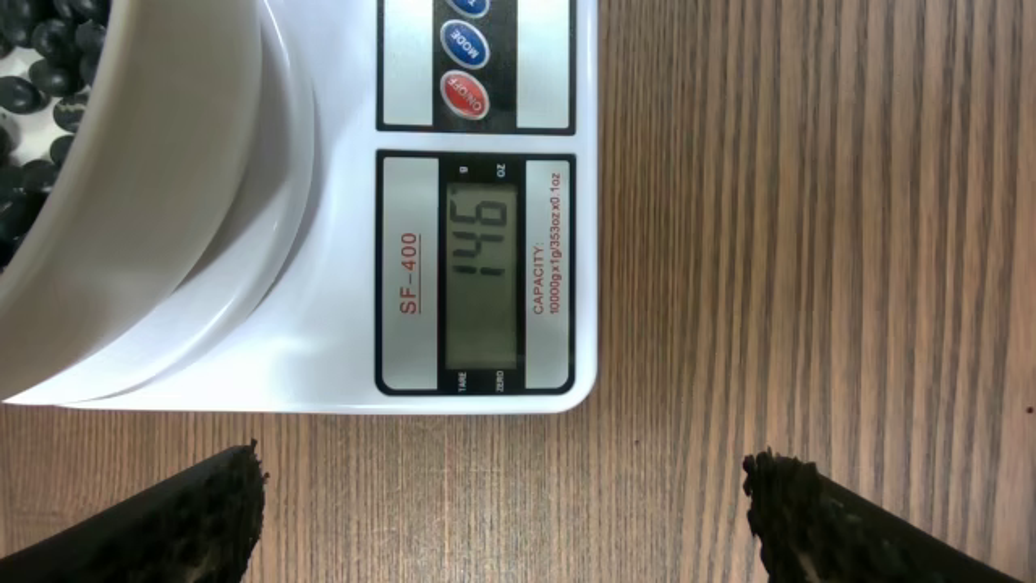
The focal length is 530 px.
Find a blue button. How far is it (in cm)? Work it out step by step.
Position in the image: (465, 46)
Opposite edges: (451, 58), (479, 30)
Apparent span = √((479 − 451)² + (58 − 30)²) = 40 px
Physical span ≈ 1.1 cm
Depth = focal length × physical span ÷ apparent span = 530 × 1.1 ÷ 40 = 14.6 cm
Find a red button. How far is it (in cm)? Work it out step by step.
Position in the image: (465, 96)
Opposite edges: (444, 75), (485, 116)
Apparent span = √((485 − 444)² + (116 − 75)²) = 58 px
Physical span ≈ 1.6 cm
Depth = focal length × physical span ÷ apparent span = 530 × 1.6 ÷ 58 = 14.6 cm
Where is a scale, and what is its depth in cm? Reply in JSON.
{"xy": [386, 293], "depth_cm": 14.6}
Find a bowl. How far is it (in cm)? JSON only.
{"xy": [138, 203], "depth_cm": 7.8}
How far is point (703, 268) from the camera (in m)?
0.165
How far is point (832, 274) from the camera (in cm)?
16.4
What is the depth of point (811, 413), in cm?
16.4
